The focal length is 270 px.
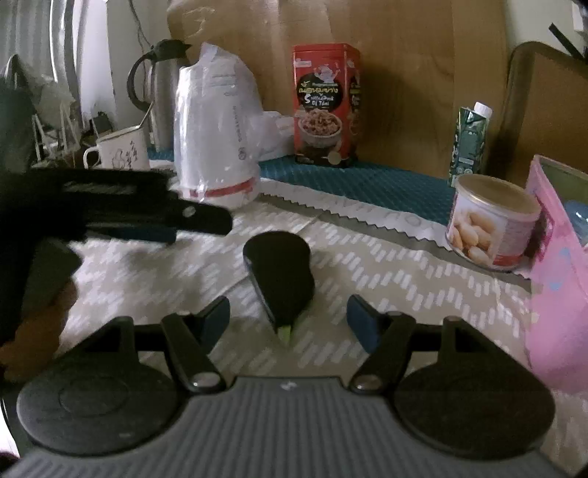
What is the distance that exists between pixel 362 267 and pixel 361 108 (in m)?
0.351

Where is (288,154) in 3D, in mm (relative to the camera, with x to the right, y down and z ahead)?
(3, -134, 439)

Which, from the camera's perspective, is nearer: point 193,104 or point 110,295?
point 110,295

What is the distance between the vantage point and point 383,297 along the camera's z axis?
16.0cm

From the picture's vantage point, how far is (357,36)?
362 millimetres

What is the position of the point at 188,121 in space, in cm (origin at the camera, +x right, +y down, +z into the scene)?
(-9.4, -10.9, 23.3)

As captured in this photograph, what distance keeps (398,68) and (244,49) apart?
33.5 centimetres

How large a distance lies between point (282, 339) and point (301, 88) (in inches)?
13.67

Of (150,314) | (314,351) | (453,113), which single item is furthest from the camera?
(453,113)

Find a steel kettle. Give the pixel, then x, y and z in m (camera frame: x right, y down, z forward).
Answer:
[160, 99], at (-0.277, -0.299, 0.498)

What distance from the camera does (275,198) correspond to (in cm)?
29.1

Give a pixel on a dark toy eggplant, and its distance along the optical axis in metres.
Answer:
(281, 272), 0.163 metres

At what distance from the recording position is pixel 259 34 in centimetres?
45.4

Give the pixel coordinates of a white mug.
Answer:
(119, 151)

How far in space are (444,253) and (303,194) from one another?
163mm

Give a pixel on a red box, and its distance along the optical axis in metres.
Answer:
(325, 106), 0.354 metres

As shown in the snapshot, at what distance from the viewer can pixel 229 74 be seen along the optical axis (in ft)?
0.724

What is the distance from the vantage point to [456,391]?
4.5 centimetres

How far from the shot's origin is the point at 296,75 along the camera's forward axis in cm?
35.0

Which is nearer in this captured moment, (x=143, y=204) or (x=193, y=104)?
(x=143, y=204)

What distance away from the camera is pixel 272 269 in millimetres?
165

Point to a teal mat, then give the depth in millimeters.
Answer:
[367,183], 327 millimeters

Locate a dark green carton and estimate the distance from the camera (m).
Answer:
(468,141), 0.296 m
